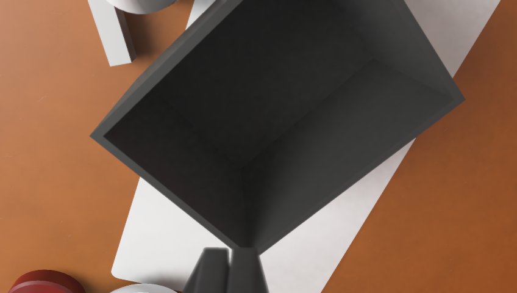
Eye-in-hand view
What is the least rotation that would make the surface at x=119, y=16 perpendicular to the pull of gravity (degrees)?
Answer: 89
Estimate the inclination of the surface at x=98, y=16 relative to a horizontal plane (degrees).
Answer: 0
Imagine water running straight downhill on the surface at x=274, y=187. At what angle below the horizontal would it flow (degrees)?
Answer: 90
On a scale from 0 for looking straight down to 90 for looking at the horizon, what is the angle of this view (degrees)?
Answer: 26
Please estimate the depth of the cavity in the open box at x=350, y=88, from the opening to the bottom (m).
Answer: 0.140
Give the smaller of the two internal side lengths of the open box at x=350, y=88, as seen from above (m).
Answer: 0.139
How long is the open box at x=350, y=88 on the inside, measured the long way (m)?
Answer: 0.184
